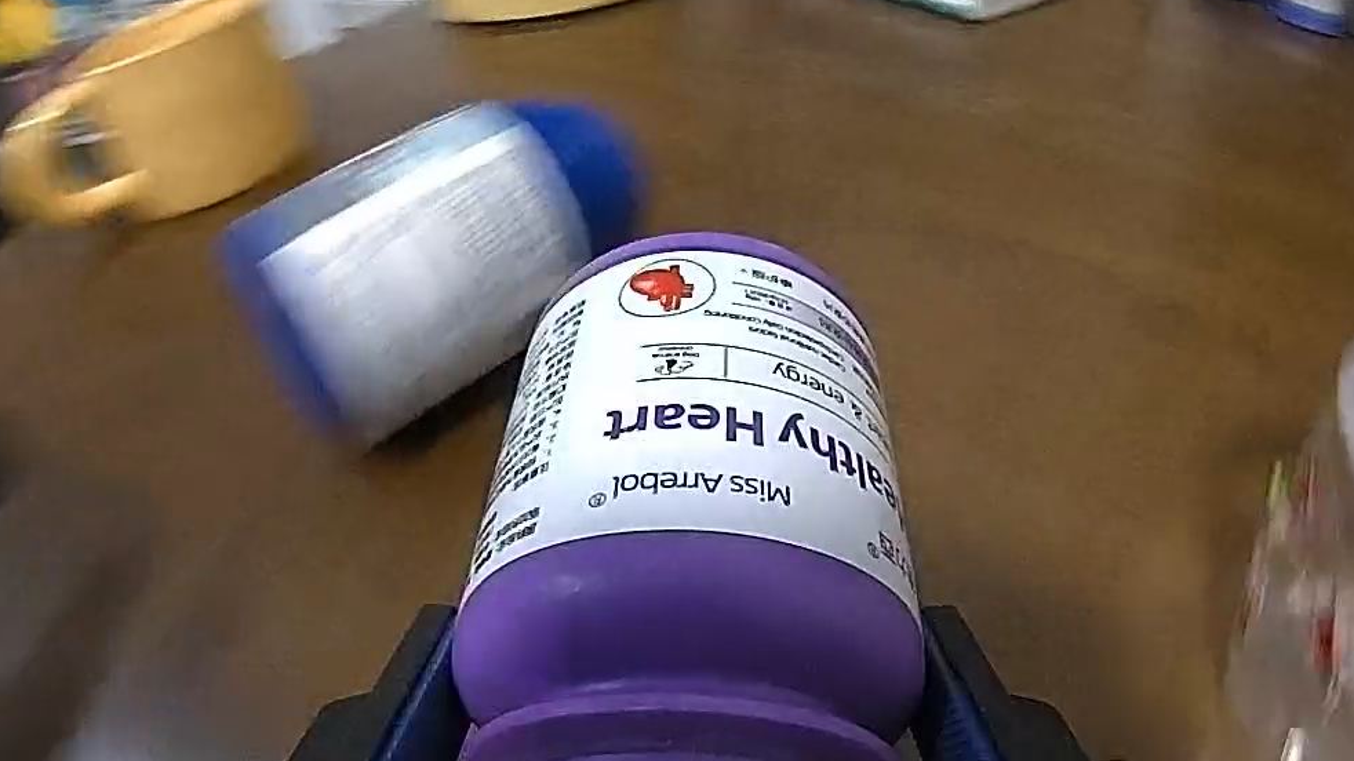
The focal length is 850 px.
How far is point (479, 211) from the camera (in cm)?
17.1
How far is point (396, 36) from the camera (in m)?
0.462
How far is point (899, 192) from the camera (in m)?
0.274
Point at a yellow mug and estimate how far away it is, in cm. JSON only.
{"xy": [192, 97], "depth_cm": 28.9}
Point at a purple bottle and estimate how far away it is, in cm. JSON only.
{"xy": [690, 644], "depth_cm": 8.4}
